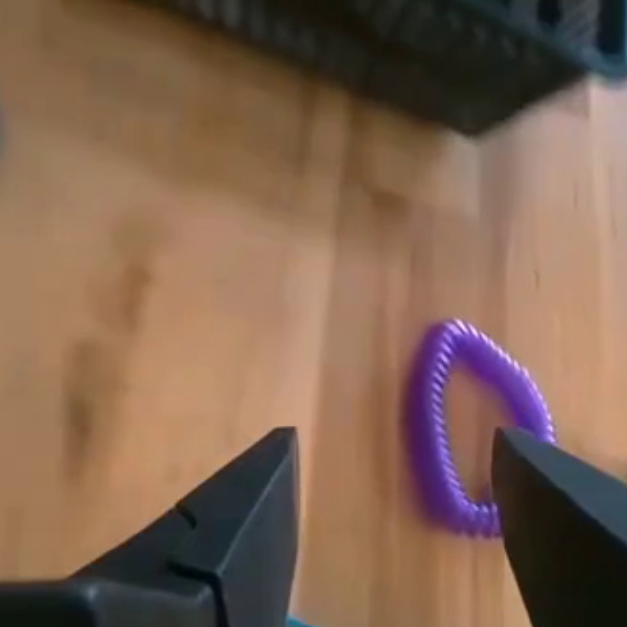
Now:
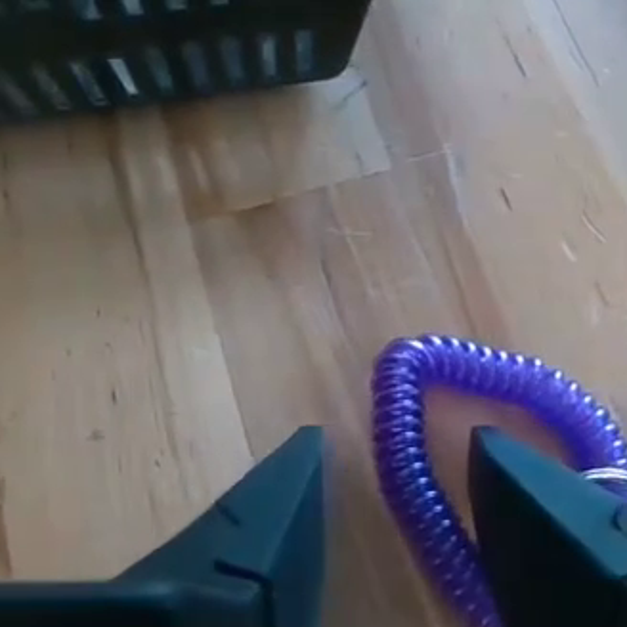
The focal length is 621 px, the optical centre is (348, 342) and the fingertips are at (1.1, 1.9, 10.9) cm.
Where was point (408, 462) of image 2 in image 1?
[430, 403]
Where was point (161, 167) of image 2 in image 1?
[337, 132]
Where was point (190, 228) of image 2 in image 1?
[340, 185]
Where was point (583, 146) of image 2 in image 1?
[592, 268]
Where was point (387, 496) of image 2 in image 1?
[402, 415]
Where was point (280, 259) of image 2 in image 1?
[389, 236]
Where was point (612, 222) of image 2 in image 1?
[589, 322]
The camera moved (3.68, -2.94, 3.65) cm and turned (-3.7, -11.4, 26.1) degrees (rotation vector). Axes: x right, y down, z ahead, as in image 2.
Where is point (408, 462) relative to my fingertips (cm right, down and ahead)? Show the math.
Match in image 1: (430, 403)
Lens distortion: small
With the camera's turn undone = (430, 403) rotated by (3.7, 11.4, -26.1) degrees = (567, 293)
Shift in y = 293 - 462 = -169 px
Pixels from centre = 293 - 342 = -49 px
Depth = (focal length * move down - pixels from centre * move ahead) / shift = (621 * (-2.94) - (-49) * 3.65) / (-169) = (-1825.74 - (-178.85)) / (-169) = -1646.89 / (-169) = 9.7 cm
Right of the camera = (x - centre x) * depth / focal length = (408 - 348) * 9.7 / 621 = 0.9 cm
Down from the camera = (y - centre y) * depth / focal length = (462 - 342) * 9.7 / 621 = 1.9 cm
From the fingertips = (right, down, depth) - fingertips = (0.9, 1.9, 9.7) - (1.1, 1.9, 10.9) = (-0.2, 0.0, -1.2) cm
Between the fingers? yes
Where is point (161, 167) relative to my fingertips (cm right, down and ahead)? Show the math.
Match in image 1: (337, 132)
Lens distortion: small
With the camera's turn undone = (337, 132) rotated by (3.7, 11.4, -26.1) degrees = (355, 86)
Shift in x = 355 - 161 = 194 px
Pixels from centre = 355 - 348 = 7 px
Depth = (focal length * move right - pixels from centre * move ahead) / shift = (621 * 3.68 - 7 * 3.65) / 194 = (2285.28 - 25.55) / 194 = 2259.73 / 194 = 11.6 cm
Right of the camera = (x - centre x) * depth / focal length = (161 - 348) * 11.6 / 621 = -3.5 cm
Down from the camera = (y - centre y) * depth / focal length = (167 - 342) * 11.6 / 621 = -3.3 cm
From the fingertips = (right, down, depth) - fingertips = (-3.5, -3.3, 11.6) - (1.1, 1.9, 10.9) = (-4.6, -5.2, 0.7) cm
Between the fingers? no
